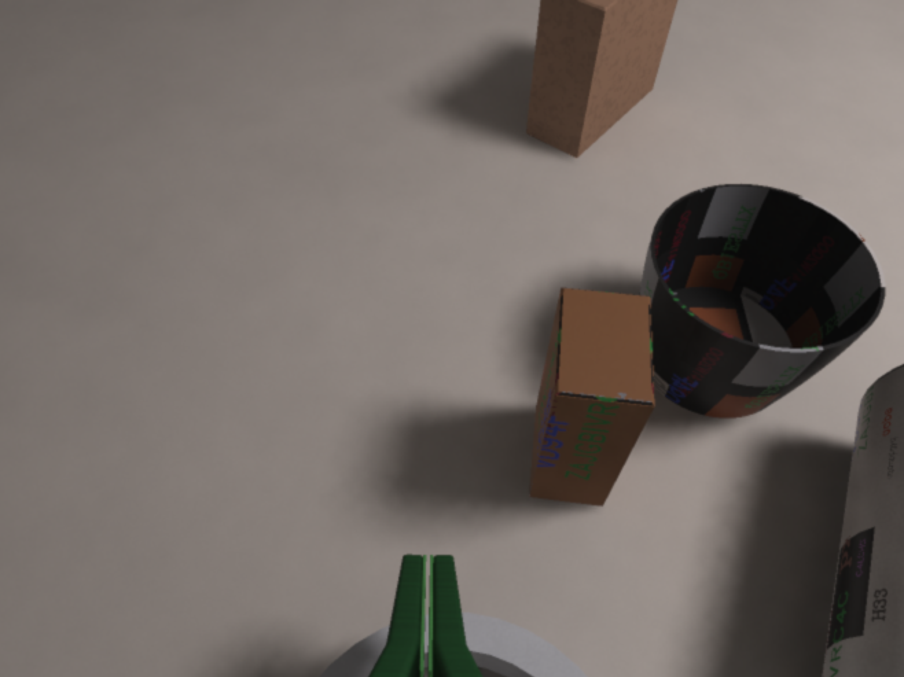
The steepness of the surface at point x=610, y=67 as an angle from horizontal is 90 deg.
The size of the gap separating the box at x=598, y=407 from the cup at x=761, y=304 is 17 mm.
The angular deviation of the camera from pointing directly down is 36 deg.
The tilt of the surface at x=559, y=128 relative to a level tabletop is 90 deg.
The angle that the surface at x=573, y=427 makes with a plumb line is 0 deg.
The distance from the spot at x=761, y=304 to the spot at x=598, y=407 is 135 mm.
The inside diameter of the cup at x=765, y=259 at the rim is 73 mm.
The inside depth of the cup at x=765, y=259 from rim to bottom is 48 mm.
